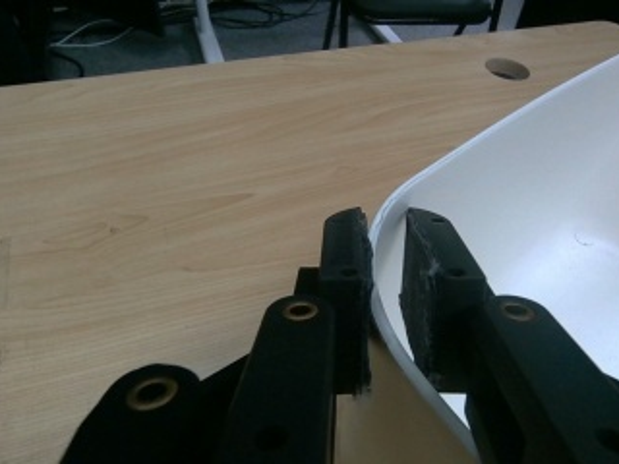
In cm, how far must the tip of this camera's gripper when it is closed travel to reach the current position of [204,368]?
14.6

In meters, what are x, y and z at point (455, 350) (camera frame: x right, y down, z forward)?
(0.028, 0.023, 0.078)

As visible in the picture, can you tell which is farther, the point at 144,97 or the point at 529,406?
the point at 144,97

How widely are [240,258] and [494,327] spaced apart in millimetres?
217

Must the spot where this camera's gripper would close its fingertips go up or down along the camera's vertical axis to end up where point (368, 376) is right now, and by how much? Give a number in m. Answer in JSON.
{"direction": "down", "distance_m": 0.021}

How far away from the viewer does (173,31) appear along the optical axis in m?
1.786

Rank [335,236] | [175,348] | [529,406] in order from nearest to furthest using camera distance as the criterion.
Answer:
[529,406], [335,236], [175,348]

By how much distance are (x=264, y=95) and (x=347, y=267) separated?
344 mm

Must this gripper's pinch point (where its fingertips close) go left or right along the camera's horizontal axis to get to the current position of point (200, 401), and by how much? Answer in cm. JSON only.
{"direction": "left", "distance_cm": 3.4}

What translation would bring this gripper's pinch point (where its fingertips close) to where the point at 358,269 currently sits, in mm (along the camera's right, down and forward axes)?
(-9, 0, -31)

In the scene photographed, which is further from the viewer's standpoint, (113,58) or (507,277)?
(113,58)

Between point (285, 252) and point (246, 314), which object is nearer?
point (246, 314)

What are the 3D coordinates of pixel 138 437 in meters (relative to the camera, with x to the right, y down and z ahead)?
(-0.021, 0.025, 0.053)

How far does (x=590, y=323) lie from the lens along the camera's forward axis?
22.6cm

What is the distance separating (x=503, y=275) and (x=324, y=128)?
0.200m

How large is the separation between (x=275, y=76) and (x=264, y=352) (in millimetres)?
397

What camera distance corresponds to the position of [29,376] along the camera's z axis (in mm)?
220

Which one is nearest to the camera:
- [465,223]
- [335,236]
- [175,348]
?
[335,236]

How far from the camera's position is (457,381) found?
0.262 ft

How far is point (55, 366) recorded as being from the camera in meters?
0.223

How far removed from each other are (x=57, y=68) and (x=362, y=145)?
5.310ft

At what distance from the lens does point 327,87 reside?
40.8 centimetres

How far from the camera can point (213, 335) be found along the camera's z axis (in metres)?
0.235

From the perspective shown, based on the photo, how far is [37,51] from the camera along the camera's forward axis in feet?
4.795

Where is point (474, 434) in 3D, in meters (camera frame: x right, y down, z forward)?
(0.028, 0.034, 0.069)

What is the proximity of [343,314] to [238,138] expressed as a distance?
0.967ft

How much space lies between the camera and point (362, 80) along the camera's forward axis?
42.0 centimetres
